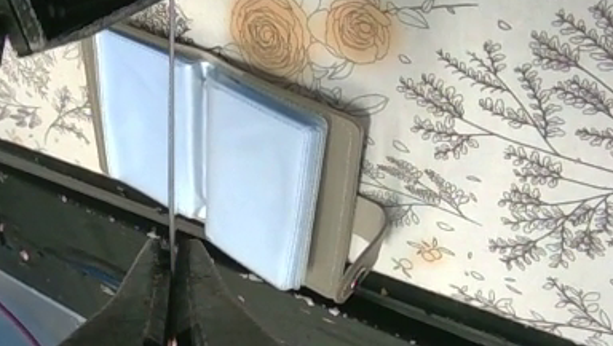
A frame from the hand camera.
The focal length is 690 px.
How far is the taupe wallet at column 246, row 166 from where the picture was taken?
[a] 30.9 cm
[b] 21.0 cm
Answer: a
I want to know how far pixel column 286, row 271 is from the camera.
[a] 16.4 cm
[b] 32.6 cm
Answer: b
I'd like the distance from the camera to pixel column 500, row 327.
[a] 46.0 cm
[b] 29.8 cm
[c] 71.1 cm
Answer: b
How far is pixel column 414, row 78 from me, looking through this camera?
[a] 10.1 cm
[b] 16.2 cm
[c] 25.9 cm
Answer: c
